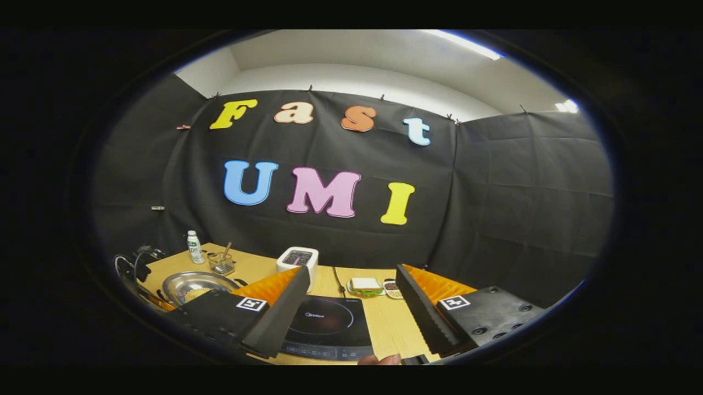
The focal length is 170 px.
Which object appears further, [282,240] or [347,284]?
[282,240]

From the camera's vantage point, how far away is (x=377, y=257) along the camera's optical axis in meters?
0.880

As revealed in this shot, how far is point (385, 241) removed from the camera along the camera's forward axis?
0.871 meters

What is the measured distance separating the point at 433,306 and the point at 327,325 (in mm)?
381

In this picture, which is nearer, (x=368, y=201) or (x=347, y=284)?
(x=347, y=284)

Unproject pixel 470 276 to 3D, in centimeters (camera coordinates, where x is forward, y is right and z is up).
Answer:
(66.7, 67.3, -42.5)

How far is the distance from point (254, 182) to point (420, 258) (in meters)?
1.078

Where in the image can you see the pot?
[186,283]

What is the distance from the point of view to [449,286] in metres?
0.087

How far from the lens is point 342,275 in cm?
69.0

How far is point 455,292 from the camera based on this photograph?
0.078 meters

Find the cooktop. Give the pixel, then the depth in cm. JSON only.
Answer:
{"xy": [324, 323], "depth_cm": 32.2}

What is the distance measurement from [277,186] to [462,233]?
3.473ft

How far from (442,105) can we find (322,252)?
1.383 m

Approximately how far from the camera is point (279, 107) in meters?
0.700

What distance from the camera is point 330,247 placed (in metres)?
0.840

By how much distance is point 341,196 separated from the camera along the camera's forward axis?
80.7 cm

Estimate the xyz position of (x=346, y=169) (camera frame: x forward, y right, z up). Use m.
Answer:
(0.794, -0.025, 0.231)
